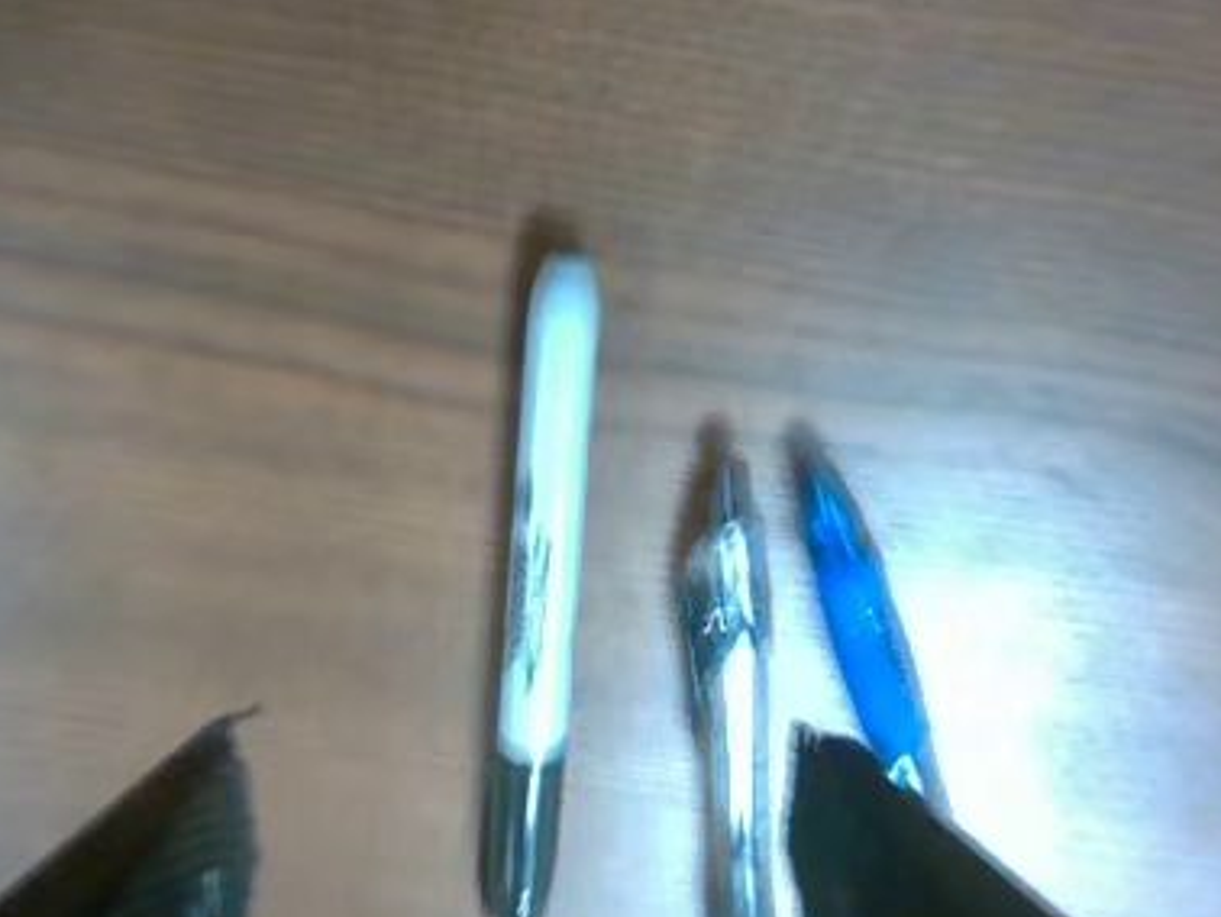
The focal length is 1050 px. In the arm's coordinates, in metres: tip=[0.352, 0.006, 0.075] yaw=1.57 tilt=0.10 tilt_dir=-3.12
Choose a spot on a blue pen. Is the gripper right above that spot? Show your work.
Blue pen: pixel (870, 644)
Spot straight below the gripper: (530, 472)
Offset right in the picture ~ 0.056 m
Offset up in the picture ~ -0.030 m
Picture right, in the arm's axes = (cos(yaw), sin(yaw)) = (cos(1.57), sin(1.57)) = (0.001, 1.000)
Picture up, in the arm's axes = (-sin(yaw), cos(yaw)) = (-1.000, 0.001)
Move = offset right * picture right + offset up * picture up = 0.056 * (0.001, 1.000) + (-0.030) * (-1.000, 0.001) = (0.030, 0.056) m
Target = tip + move = (0.352, 0.006) + (0.030, 0.056) = (0.382, 0.062) m
Length of the move = sqrt(0.030**2 + 0.056**2) = 0.064 m
Lined up (within 0.02 m)? 0.064 >= 0.02, so no
